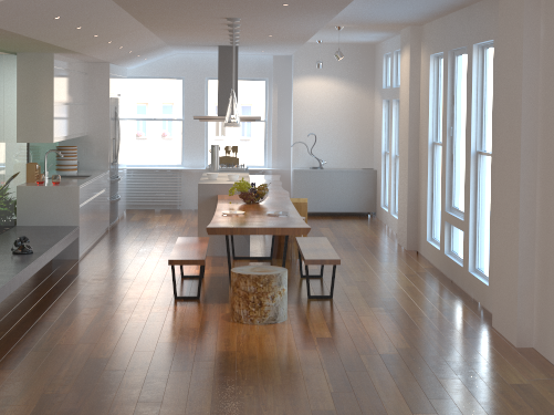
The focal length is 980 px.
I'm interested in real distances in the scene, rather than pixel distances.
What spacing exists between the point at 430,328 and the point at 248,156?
8.79 m

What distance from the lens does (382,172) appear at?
1477 cm

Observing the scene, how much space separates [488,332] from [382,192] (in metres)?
7.27

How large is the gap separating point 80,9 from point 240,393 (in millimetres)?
3208

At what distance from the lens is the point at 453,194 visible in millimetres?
10114

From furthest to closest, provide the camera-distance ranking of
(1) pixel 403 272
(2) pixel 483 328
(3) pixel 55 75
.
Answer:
(3) pixel 55 75, (1) pixel 403 272, (2) pixel 483 328

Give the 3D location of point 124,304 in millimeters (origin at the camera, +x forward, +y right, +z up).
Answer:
(8651, -1311, -833)

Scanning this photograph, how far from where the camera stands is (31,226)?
1097 cm

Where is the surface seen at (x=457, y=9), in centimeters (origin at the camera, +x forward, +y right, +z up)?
(945, 177, 194)

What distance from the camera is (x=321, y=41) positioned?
1466 cm

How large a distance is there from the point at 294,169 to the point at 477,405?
9595mm

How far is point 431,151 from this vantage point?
11.1 m

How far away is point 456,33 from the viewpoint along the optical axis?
380 inches

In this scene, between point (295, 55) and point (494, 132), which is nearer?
point (494, 132)

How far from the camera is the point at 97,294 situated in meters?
9.08

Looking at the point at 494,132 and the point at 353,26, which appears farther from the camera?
the point at 353,26

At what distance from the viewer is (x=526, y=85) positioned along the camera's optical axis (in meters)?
6.96

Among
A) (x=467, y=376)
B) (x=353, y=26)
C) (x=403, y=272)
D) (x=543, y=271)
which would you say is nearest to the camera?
(x=467, y=376)

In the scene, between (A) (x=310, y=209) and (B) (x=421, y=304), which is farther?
(A) (x=310, y=209)

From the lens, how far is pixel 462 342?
288 inches

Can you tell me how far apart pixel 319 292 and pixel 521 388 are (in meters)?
3.29

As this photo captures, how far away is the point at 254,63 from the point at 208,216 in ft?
17.3

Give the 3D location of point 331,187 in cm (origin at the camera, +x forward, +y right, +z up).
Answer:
(1525, 85, 31)
